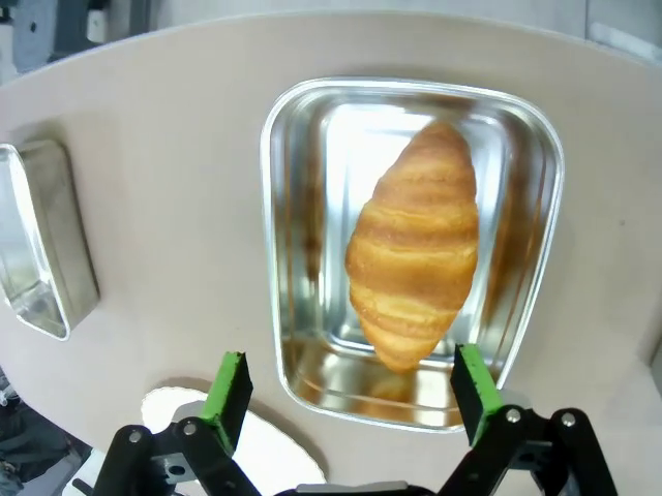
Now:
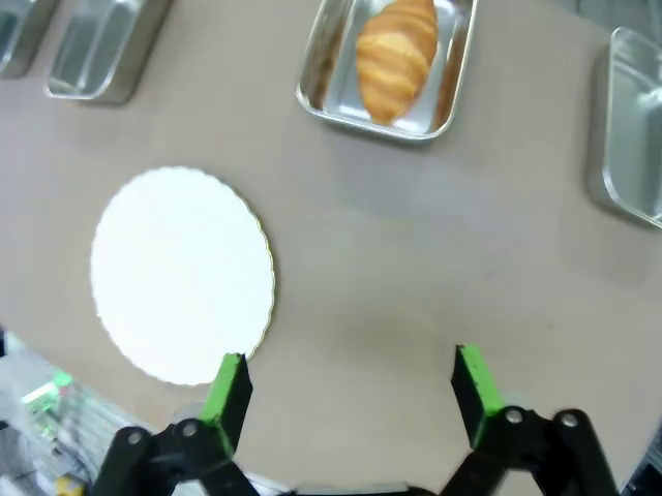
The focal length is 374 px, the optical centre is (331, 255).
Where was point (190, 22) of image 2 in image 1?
[108, 205]
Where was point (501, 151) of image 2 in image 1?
[557, 354]
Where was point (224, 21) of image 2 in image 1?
[147, 204]
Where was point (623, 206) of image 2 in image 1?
out of view
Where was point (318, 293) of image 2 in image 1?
[364, 470]
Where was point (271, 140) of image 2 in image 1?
[274, 362]
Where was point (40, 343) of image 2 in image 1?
hidden
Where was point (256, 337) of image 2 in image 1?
out of view
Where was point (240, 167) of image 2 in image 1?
hidden
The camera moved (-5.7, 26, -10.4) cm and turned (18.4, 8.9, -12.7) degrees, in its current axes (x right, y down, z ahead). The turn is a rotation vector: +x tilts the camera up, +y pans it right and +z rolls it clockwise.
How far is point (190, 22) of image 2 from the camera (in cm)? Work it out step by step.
Same point in image 1: (108, 205)
Lens distortion: too large to triangulate
Estimated depth ≈ 34.4 cm
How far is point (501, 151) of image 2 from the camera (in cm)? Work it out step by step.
Same point in image 1: (557, 354)
Lens distortion: too large to triangulate
Estimated depth ≈ 30.6 cm
